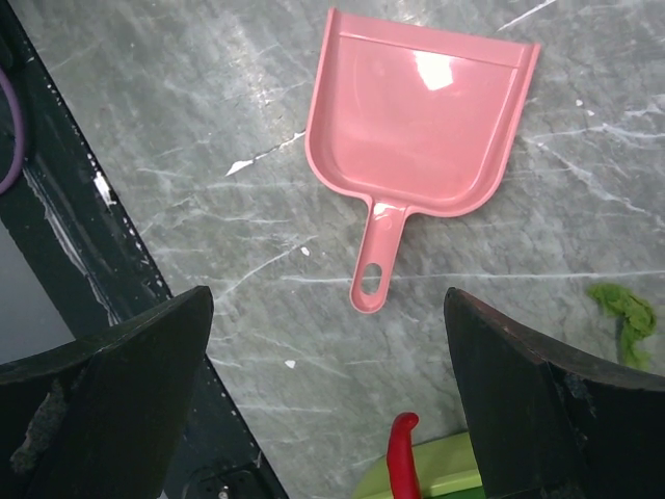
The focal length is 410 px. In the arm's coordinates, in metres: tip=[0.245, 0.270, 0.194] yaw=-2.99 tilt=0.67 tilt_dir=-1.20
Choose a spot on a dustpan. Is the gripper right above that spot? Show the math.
Dustpan: at (421, 125)
Going straight down, the gripper lands at: (370, 228)
Error right in the picture ≈ 0.033 m
Error up in the picture ≈ 0.072 m
Picture right, in the arm's axes = (cos(yaw), sin(yaw)) = (cos(-2.99), sin(-2.99)) = (-0.989, -0.151)
Picture up, in the arm's axes = (-sin(yaw), cos(yaw)) = (0.151, -0.989)
Move = error right · picture right + error up · picture up = 0.033 · (-0.989, -0.151) + 0.072 · (0.151, -0.989) = (-0.022, -0.076) m
New position = tip + move = (0.245, 0.270) + (-0.022, -0.076) = (0.223, 0.194) m
Length of the move = √((-0.022)² + (-0.076)²) = 0.079 m
Lined up (within 0.02 m)? 0.079 ≥ 0.02, so no
